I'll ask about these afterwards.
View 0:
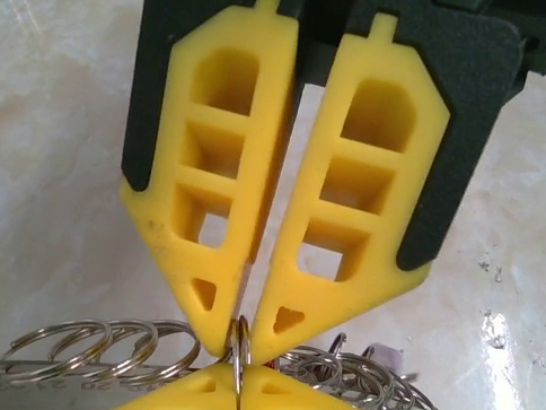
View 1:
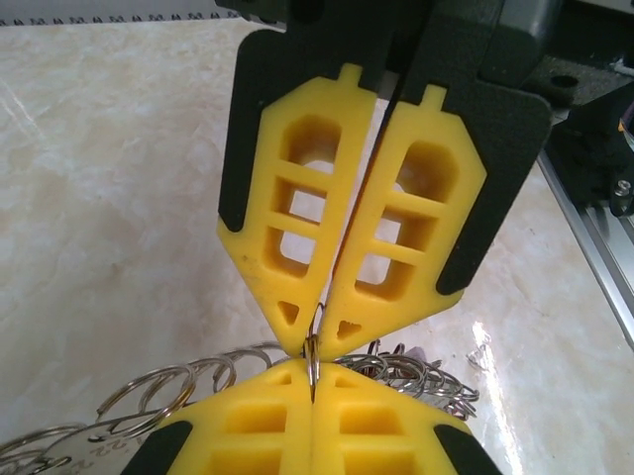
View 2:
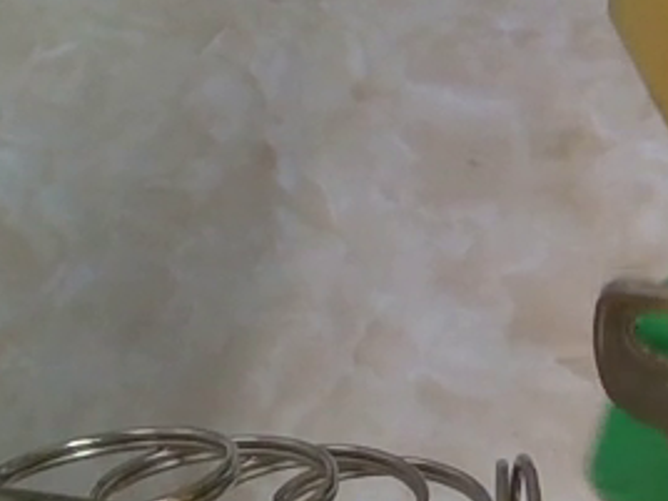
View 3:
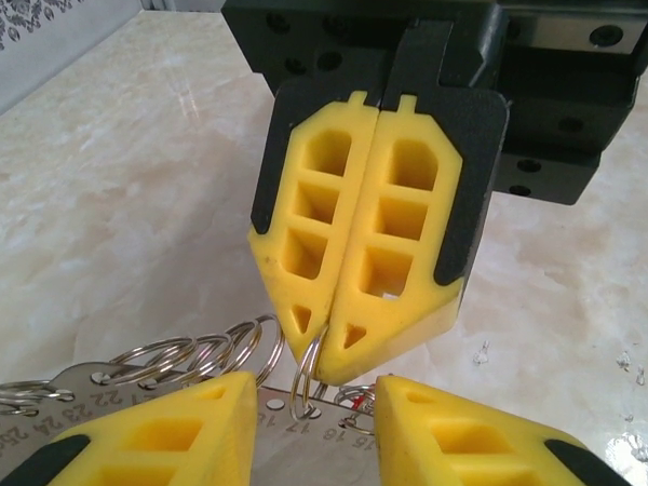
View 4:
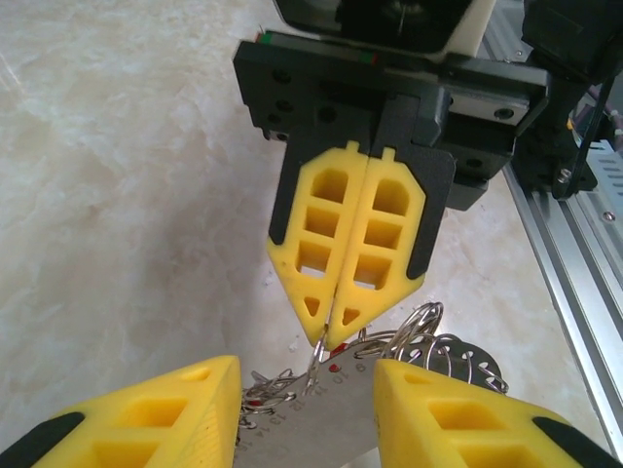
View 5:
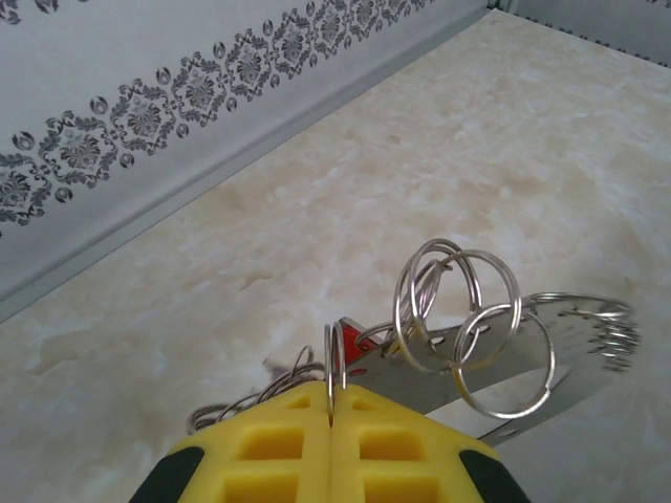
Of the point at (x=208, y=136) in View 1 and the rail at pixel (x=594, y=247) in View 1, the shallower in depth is the rail at pixel (x=594, y=247) in View 1.
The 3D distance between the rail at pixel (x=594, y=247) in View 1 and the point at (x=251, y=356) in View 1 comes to 10.7 inches.
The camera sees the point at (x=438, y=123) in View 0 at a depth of 2.8 inches.
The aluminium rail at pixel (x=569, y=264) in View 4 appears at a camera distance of 12.1 inches.
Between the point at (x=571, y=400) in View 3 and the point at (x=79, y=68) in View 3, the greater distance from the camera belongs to the point at (x=79, y=68) in View 3.
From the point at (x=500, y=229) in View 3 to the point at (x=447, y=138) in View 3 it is 8.8 inches.
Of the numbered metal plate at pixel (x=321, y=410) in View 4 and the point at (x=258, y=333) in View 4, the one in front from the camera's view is the numbered metal plate at pixel (x=321, y=410) in View 4.
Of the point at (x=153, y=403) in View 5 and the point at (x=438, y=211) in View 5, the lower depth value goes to the point at (x=153, y=403) in View 5.
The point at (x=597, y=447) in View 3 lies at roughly 7.8 inches from the camera.
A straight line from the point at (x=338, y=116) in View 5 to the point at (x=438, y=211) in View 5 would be 6.9 inches long.
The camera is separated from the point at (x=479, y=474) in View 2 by 11.1 inches.
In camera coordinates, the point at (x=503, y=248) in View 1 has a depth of 11.8 inches.
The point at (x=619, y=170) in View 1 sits 12.7 inches from the camera.
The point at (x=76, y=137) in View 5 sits 13.0 inches from the camera.
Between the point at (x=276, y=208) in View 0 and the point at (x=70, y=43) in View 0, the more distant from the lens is the point at (x=70, y=43) in View 0.
